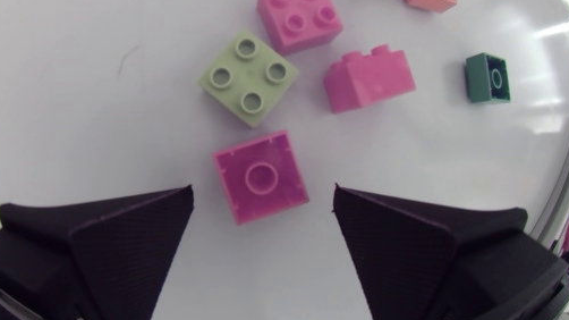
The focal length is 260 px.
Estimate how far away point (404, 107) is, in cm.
13.1
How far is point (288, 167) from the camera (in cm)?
10.4
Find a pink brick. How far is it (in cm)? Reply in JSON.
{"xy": [260, 175], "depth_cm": 10.4}
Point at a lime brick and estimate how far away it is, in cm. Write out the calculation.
Position in the image: (247, 77)
Edge pixels: (220, 54), (277, 101)
Size in the image = sqrt((277 - 220)^2 + (101 - 54)^2) = 74 px
True size ≈ 3.1 cm
Depth = focal length * true size / size in the image = 260 * 3.1 / 74 = 10.9 cm
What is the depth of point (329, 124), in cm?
12.7
